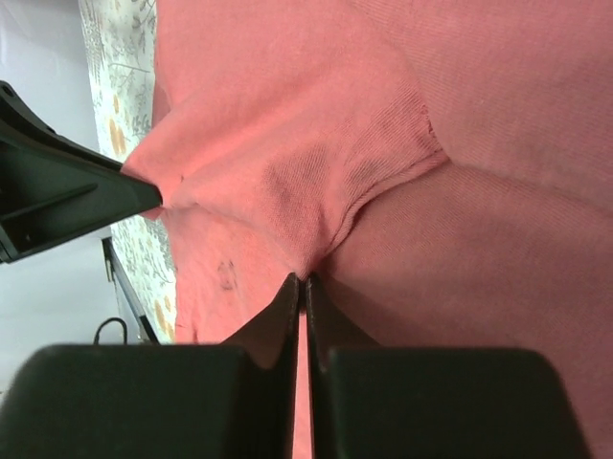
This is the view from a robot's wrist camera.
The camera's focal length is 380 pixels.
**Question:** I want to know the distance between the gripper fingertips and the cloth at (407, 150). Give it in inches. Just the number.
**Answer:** 2.8

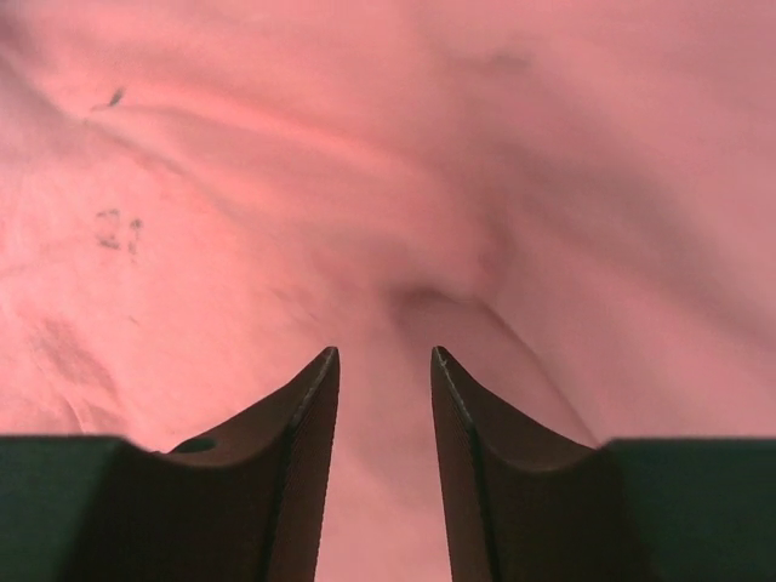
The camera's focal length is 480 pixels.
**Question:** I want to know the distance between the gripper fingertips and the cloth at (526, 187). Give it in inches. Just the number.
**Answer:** 2.9

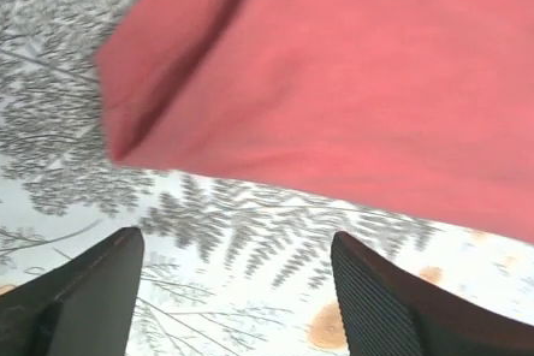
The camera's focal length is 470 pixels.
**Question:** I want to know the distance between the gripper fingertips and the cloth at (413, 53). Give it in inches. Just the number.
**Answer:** 4.4

